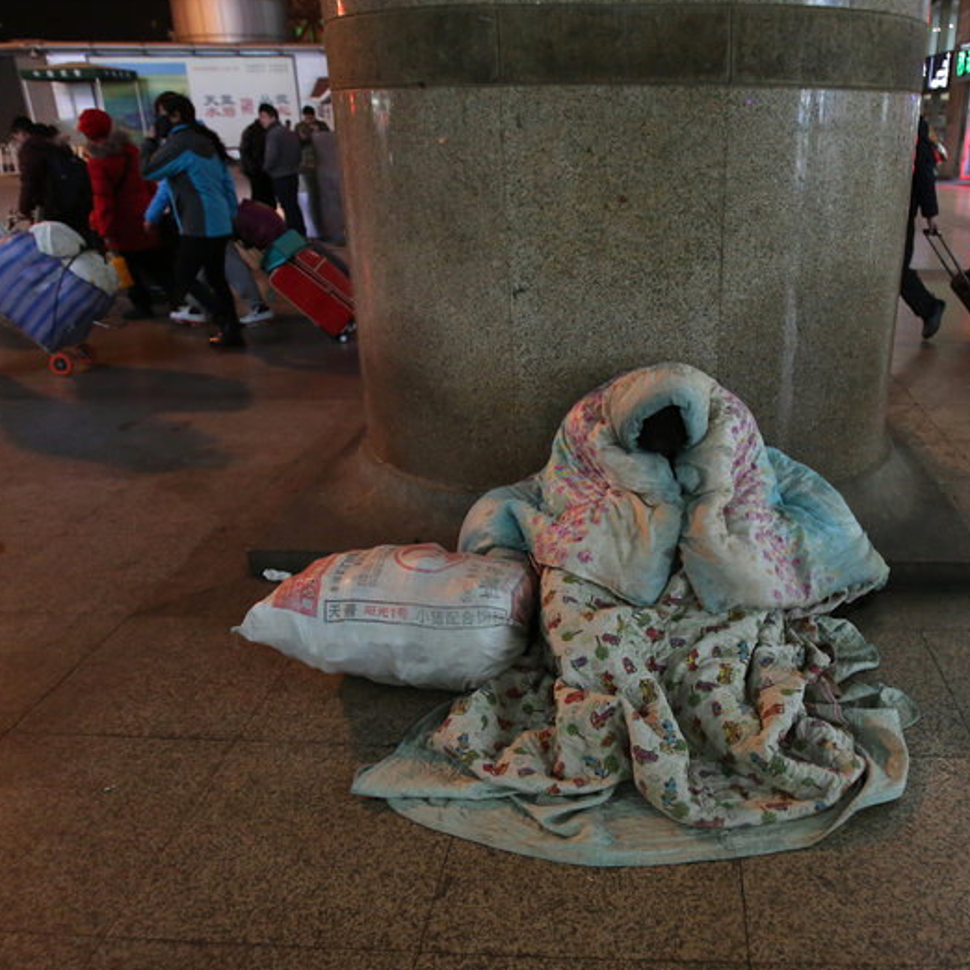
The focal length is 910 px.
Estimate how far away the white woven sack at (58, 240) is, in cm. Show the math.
Edges: (30, 228), (85, 247)
Actual size: about 39.5 cm
Size in pixels = sqrt((85 - 30)^2 + (247 - 228)^2) = 58 px
Depth = focal length * actual size / size in pixels = 910 * 39.5 / 58 = 619.7 cm
